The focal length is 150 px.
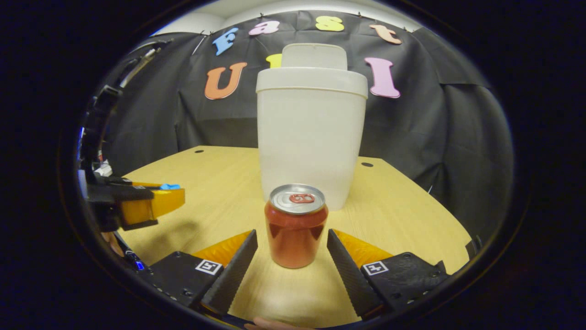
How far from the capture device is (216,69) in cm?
65.7

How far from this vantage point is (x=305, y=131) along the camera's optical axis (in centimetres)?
23.5

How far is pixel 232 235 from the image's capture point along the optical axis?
21.0 centimetres

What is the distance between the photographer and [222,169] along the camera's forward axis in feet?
1.573

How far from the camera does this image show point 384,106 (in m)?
0.571

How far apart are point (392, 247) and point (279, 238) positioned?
0.678 ft

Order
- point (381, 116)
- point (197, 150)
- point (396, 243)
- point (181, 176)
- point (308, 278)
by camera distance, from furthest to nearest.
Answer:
1. point (197, 150)
2. point (381, 116)
3. point (181, 176)
4. point (396, 243)
5. point (308, 278)

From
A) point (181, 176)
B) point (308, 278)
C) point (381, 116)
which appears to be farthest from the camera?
point (381, 116)

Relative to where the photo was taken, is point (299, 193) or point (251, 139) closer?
point (299, 193)

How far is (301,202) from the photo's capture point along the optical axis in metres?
0.134

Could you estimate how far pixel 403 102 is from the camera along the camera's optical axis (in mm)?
526

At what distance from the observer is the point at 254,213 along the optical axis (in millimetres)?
277

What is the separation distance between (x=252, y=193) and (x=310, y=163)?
17.7 cm

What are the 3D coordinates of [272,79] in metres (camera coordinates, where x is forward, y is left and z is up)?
(0.201, 0.038, 0.173)

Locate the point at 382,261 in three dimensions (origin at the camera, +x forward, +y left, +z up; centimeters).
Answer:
(6.6, -5.9, -7.0)

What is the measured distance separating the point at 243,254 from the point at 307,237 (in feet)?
0.210

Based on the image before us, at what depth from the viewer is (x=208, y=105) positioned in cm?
73.9

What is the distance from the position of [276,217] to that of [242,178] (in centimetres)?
32.5

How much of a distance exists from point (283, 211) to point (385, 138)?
746 mm

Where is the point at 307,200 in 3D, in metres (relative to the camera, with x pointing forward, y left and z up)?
(0.137, -0.013, -0.034)

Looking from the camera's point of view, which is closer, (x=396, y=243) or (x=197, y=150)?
(x=396, y=243)

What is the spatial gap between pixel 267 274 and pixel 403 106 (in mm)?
902
